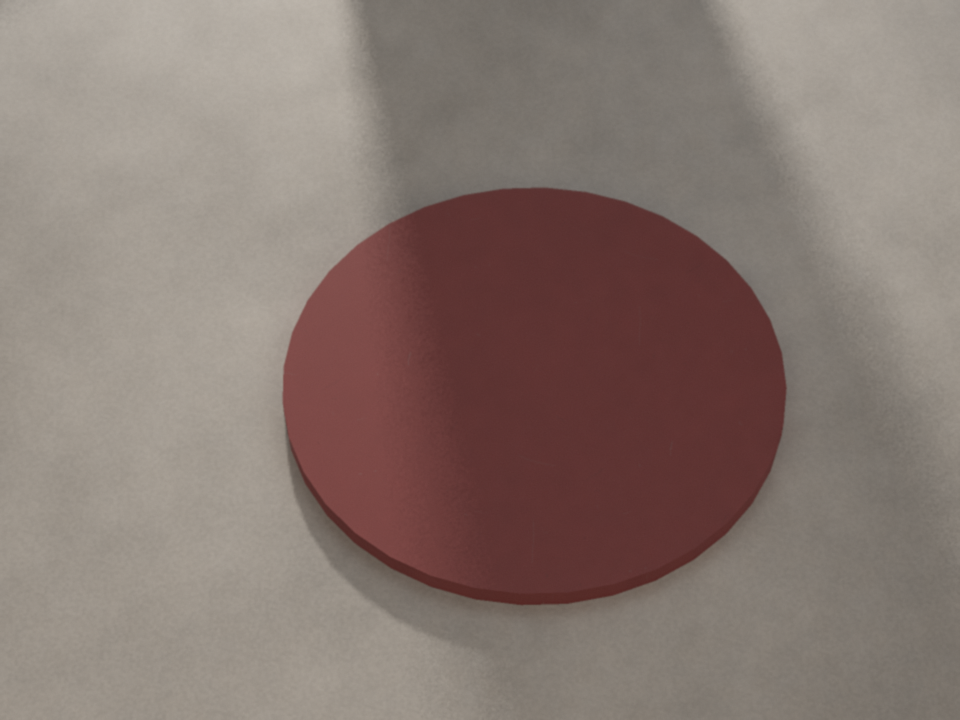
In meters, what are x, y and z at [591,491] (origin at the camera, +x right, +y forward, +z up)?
(0.020, 0.424, -0.024)

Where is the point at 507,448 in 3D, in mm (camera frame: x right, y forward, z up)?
(5, 430, -16)

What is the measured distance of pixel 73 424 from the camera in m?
0.439

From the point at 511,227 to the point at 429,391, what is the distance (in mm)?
43

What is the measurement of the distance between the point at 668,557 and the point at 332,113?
13.0cm

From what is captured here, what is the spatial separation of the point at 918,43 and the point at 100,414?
0.192m

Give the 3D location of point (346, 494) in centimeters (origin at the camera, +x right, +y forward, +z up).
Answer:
(-2.4, 42.4, -2.5)

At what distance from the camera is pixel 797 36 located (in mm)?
498

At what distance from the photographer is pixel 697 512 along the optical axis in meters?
0.421

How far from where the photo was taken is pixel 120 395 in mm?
443

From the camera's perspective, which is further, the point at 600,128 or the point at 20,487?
the point at 600,128

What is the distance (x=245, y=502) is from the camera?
42.8cm

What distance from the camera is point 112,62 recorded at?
49.6 cm

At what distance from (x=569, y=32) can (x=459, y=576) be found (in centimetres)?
14.1

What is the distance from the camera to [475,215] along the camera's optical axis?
464 millimetres

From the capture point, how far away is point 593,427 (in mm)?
432

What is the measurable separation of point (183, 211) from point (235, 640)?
10.1 centimetres

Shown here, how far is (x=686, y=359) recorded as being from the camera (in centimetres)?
44.2

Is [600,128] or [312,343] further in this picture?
[600,128]

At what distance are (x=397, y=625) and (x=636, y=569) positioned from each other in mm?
44
